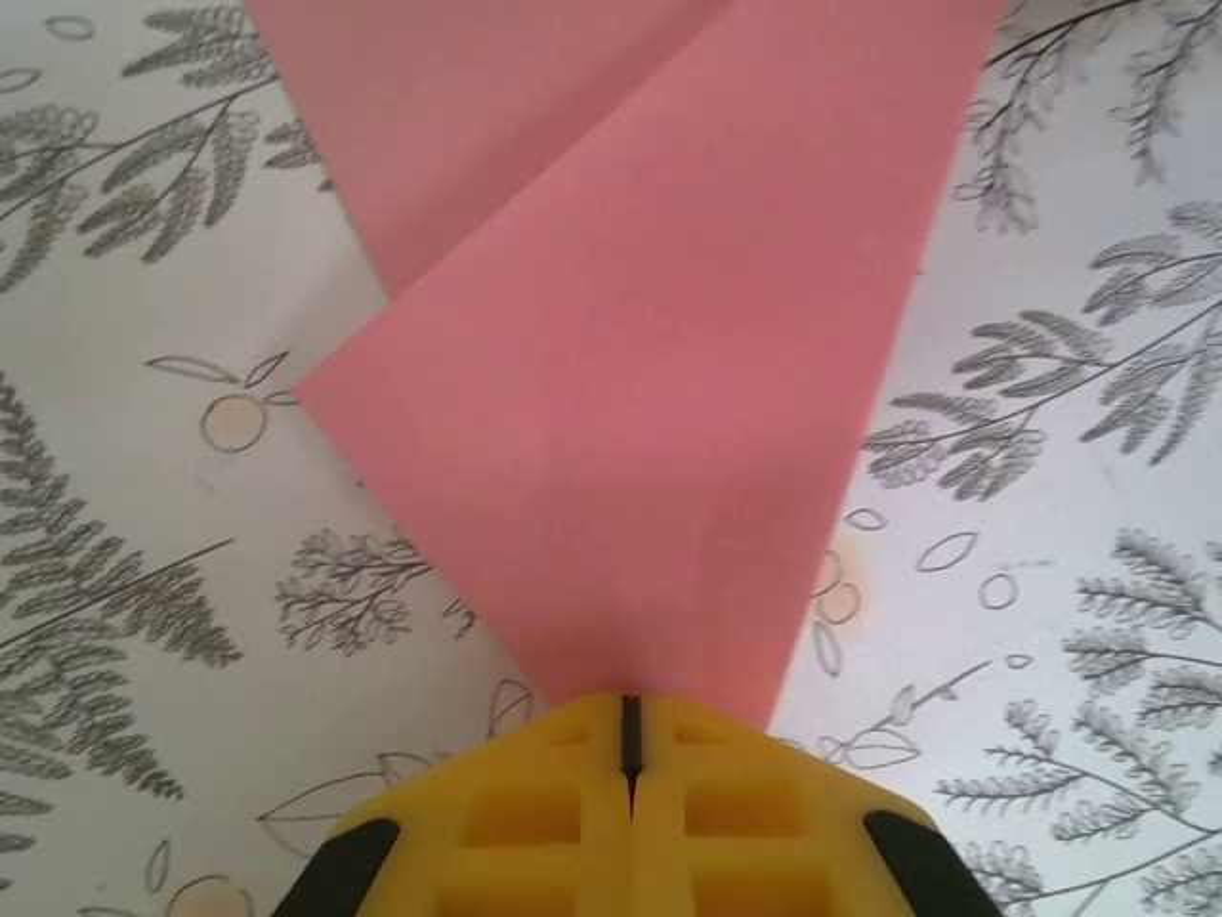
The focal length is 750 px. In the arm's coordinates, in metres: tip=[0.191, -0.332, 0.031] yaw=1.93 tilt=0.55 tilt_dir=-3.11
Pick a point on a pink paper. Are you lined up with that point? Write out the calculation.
Pink paper: at (434, 104)
Spot straight below the gripper: (610, 701)
Offset right in the image ~ -0.025 m
Offset up in the image ~ 0.088 m
Image right, in the arm's axes = (cos(yaw), sin(yaw)) = (cos(1.93), sin(1.93)) = (-0.352, 0.936)
Image up, in the arm's axes = (-sin(yaw), cos(yaw)) = (-0.936, -0.352)
Move = offset right * image right + offset up * image up = -0.025 * (-0.352, 0.936) + 0.088 * (-0.936, -0.352) = (-0.074, -0.054) m
Goal = tip + move = (0.191, -0.332) + (-0.074, -0.054) = (0.117, -0.386) m
Length of the move = sqrt((-0.074)**2 + (-0.054)**2) = 0.092 m
Lined up (within 0.02 m)? 0.092 >= 0.02, so no
